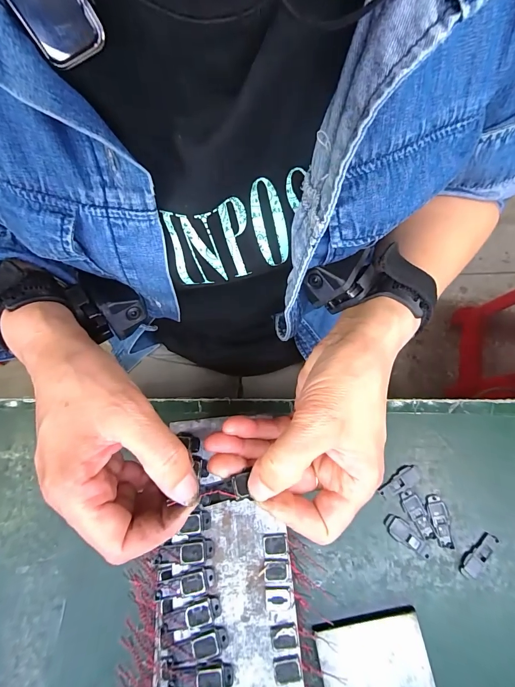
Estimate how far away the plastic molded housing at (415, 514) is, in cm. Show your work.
Endpoints: (405, 491), (430, 539)
Physical span ~ 4.5 cm
Span in pixels = sqrt((430 - 405)**2 + (539 - 491)**2) = 54 px
Focal length ~ 330 px
Distance from the camera = focal length * physical span / span in pixels = 330 * 4.5 / 54 = 27.5 cm
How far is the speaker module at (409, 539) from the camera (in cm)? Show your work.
Endpoints: (383, 520), (428, 554)
Physical span ~ 4.6 cm
Span in pixels = sqrt((428 - 383)**2 + (554 - 520)**2) = 56 px
Distance from the camera = focal length * physical span / span in pixels = 330 * 4.6 / 56 = 27.1 cm
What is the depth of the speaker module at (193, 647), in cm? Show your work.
Endpoints: (166, 656), (226, 630)
Physical span ~ 4.2 cm
Span in pixels = sqrt((226 - 166)**2 + (656 - 630)**2) = 65 px
Distance from the camera = focal length * physical span / span in pixels = 330 * 4.2 / 65 = 21.3 cm
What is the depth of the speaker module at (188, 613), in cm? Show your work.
Endpoints: (163, 625), (220, 603)
Physical span ~ 4.0 cm
Span in pixels = sqrt((220 - 163)**2 + (625 - 603)**2) = 61 px
Distance from the camera = focal length * physical span / span in pixels = 330 * 4.0 / 61 = 21.6 cm
